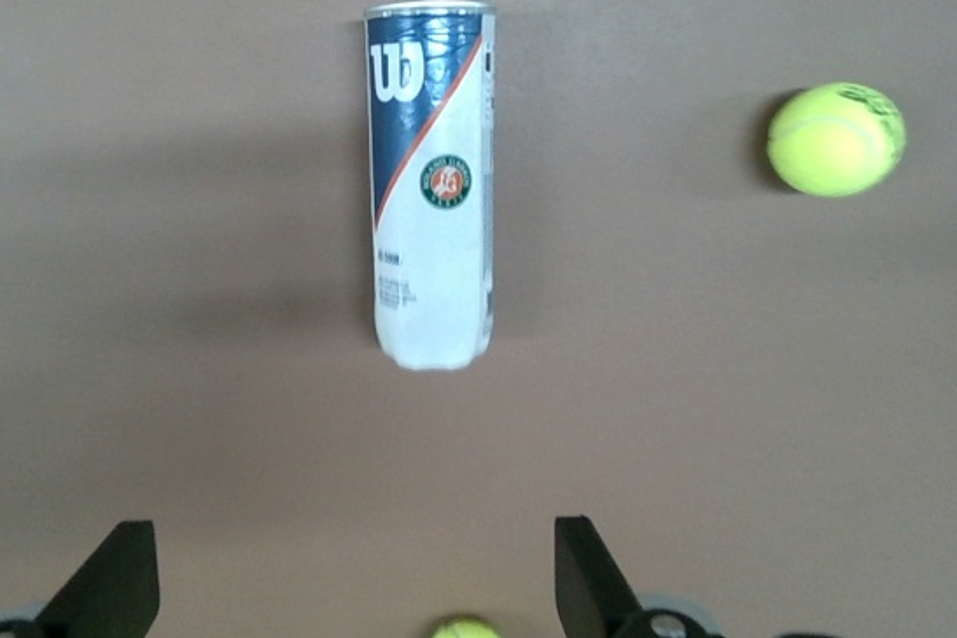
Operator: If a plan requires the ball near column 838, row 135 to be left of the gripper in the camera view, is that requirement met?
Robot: no
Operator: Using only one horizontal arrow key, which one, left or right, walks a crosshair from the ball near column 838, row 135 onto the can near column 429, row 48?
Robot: left
